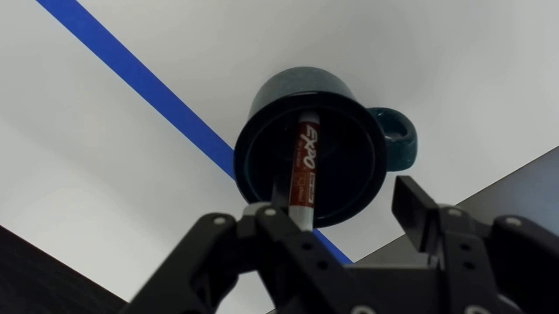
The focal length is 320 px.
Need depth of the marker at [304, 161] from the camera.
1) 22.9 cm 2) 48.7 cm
1)
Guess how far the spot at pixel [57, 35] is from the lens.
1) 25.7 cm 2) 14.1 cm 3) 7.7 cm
1)
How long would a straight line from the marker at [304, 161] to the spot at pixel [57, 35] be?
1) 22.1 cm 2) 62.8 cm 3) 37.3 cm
1)
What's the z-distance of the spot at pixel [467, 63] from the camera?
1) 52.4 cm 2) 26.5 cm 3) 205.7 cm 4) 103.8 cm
2)
